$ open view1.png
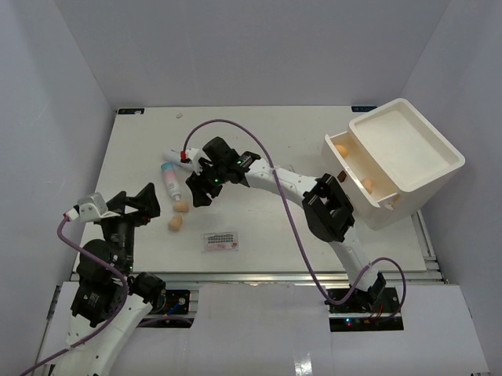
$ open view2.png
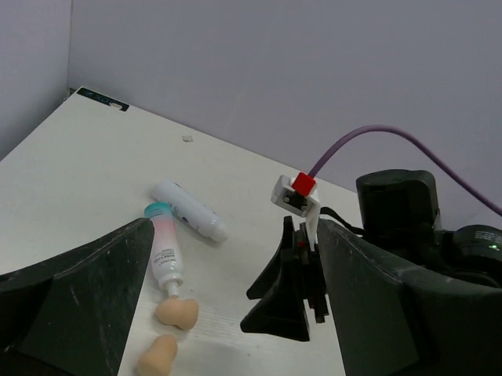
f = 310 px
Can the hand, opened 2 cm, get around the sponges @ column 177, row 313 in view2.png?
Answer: No.
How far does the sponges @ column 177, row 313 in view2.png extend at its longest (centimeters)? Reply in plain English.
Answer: Judging from the image, the sponges @ column 177, row 313 in view2.png is about 5.7 cm long.
